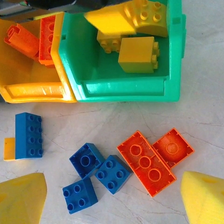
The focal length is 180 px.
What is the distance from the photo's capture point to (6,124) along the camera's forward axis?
30.7 cm

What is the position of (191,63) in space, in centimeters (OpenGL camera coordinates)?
(9.5, 5.8, -22.1)

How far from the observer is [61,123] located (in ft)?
0.879

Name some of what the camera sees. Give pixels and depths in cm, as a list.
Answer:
- longer blue brick [28,135]: 25.0 cm

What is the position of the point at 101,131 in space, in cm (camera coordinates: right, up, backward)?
(-1.3, -2.6, -24.3)

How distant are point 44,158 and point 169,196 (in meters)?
0.177

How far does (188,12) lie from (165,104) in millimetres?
125

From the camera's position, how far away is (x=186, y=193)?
3.48 inches

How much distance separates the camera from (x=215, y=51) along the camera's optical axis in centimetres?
21.4

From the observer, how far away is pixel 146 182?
192mm

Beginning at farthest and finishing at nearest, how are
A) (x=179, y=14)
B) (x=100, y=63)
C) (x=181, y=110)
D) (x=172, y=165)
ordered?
(x=100, y=63), (x=181, y=110), (x=172, y=165), (x=179, y=14)

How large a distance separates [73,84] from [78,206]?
0.142 meters

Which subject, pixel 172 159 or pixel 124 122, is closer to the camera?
pixel 172 159

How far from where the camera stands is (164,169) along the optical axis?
0.189m

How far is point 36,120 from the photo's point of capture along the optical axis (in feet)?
0.884

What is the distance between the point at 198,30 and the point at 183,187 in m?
0.206

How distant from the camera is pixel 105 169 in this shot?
0.211m

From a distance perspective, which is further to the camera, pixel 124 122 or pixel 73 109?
pixel 73 109
